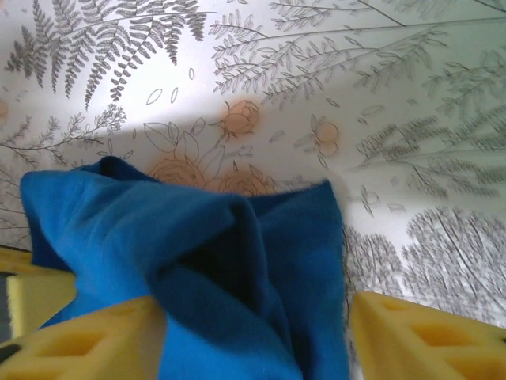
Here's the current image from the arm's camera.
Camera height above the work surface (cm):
14.9
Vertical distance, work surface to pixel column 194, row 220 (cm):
7.1
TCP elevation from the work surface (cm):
6.0
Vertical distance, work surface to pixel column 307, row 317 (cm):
2.5
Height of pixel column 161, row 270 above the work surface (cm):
7.9
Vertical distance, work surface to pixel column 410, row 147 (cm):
0.0
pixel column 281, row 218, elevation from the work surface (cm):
2.5
